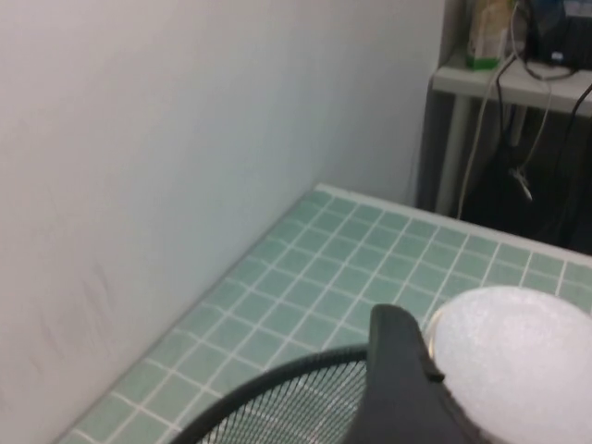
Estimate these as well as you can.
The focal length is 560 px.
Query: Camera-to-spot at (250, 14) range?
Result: The spot at (250, 14) appears at a camera distance of 22.2 in.
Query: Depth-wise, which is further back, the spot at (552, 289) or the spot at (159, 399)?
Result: Checking the spot at (552, 289) against the spot at (159, 399), the farther from the camera turns out to be the spot at (552, 289).
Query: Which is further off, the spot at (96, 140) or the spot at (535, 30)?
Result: Seen from the camera, of the spot at (96, 140) and the spot at (535, 30) the further one is the spot at (535, 30).
